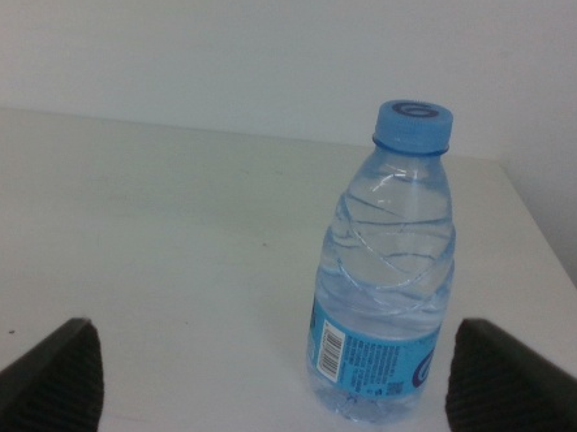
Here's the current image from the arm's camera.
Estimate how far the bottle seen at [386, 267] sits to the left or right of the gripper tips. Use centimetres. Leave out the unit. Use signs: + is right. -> 5.5
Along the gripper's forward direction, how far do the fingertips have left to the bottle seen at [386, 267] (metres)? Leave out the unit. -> 0.135
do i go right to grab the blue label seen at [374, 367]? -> yes
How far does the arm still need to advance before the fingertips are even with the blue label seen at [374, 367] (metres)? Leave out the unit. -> 0.135
